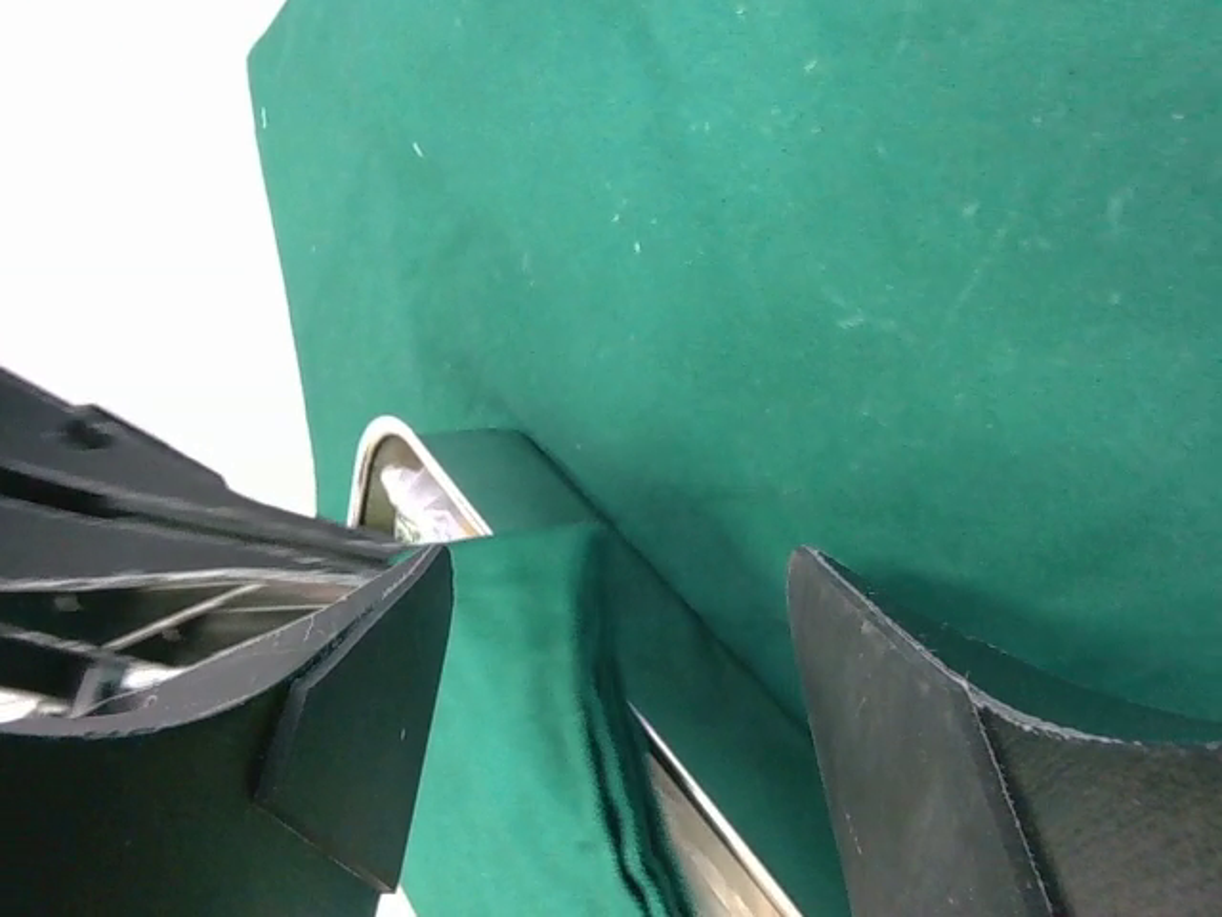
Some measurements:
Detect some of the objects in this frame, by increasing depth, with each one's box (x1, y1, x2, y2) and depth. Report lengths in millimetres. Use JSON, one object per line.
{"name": "green cloth", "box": [252, 0, 1222, 913], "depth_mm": 147}
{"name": "metal tray", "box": [348, 416, 800, 917], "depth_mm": 220}

